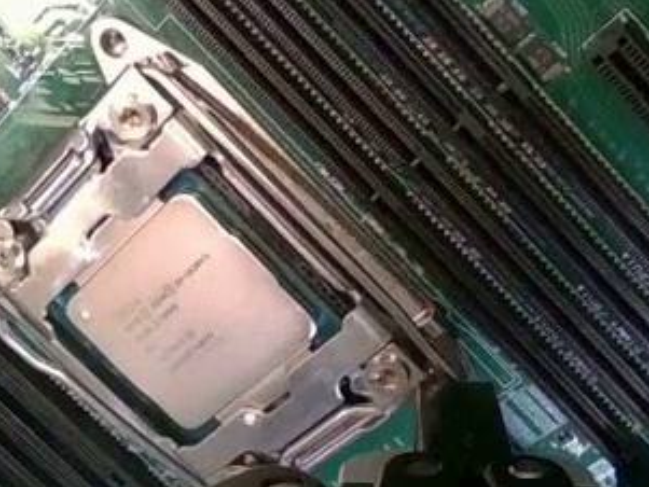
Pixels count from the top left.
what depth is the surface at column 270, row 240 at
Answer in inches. 6.5 in
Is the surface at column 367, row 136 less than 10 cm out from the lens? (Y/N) N
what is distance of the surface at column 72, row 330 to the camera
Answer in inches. 7.4 in
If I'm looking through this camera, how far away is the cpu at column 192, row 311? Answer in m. 0.173 m
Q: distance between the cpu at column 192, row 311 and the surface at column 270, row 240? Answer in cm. 2.3 cm
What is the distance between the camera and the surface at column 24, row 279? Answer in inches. 7.3 in
